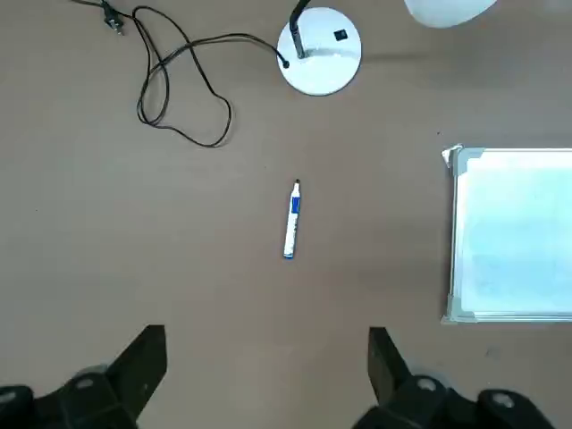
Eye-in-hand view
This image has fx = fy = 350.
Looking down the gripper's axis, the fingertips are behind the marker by 447 mm.
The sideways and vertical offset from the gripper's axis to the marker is 14 mm to the right and 33 mm up.
